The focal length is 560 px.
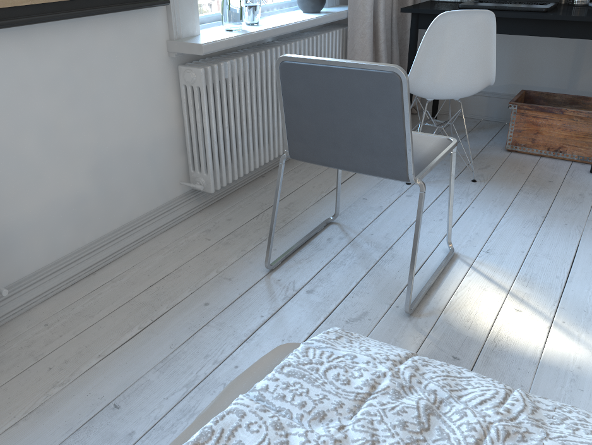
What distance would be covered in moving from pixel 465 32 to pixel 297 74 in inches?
44.7

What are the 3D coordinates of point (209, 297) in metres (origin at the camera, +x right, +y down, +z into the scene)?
(-0.30, 0.26, 1.94)

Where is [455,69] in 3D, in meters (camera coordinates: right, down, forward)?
(0.72, -0.69, 2.55)

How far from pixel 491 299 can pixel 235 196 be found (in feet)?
4.26

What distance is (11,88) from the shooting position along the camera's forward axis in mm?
1719

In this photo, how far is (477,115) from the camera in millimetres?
3820

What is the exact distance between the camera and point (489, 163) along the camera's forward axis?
306 cm

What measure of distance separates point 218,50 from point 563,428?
1925 mm

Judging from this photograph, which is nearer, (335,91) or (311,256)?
(335,91)

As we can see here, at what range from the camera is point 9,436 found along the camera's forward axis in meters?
1.40

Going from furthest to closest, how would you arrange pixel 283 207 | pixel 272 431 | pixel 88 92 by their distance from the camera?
pixel 283 207 > pixel 88 92 > pixel 272 431

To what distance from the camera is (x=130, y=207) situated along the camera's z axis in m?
2.26

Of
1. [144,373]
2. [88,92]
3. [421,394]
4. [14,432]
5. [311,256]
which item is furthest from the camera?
[311,256]

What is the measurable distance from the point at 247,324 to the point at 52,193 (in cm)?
82

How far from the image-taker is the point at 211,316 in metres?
1.84

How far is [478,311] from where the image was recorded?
185cm

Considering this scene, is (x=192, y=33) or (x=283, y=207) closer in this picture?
(x=192, y=33)

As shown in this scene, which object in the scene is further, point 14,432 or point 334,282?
point 334,282

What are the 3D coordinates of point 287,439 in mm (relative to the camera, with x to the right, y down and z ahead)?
(-10, 247, 635)

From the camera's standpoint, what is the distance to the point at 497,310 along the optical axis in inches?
73.0

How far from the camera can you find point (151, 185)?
7.66 ft

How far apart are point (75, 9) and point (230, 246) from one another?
39.9 inches

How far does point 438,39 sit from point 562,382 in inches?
61.3
